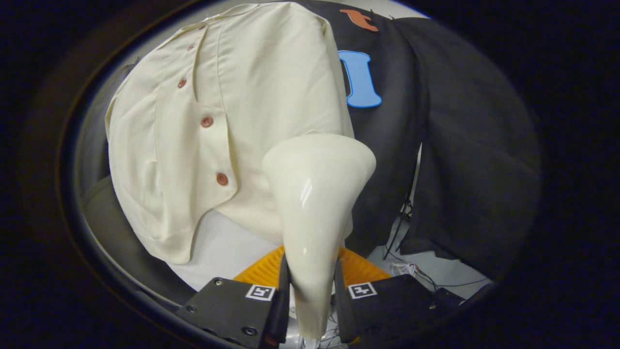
The garment steamer at <315, 203> lies at a distance from the cream shirt at <232, 121> of about 12 cm.
The estimated depth of the cream shirt at <232, 121> from the camera is 14 cm.
The actual distance between point <427, 187> and point <432, 233> is close to 42 cm.
The garment steamer at <315, 203> lies at roughly 11 cm from the camera.
The distance separating point <404, 229> and point <235, 84> is roughly 120 cm.
From the lens, point <404, 229> is about 94 cm away.
Point <235, 84> appears at a camera distance of 12 cm.
A string stretched from point <390, 141> to point <444, 140> would measure 31 cm.
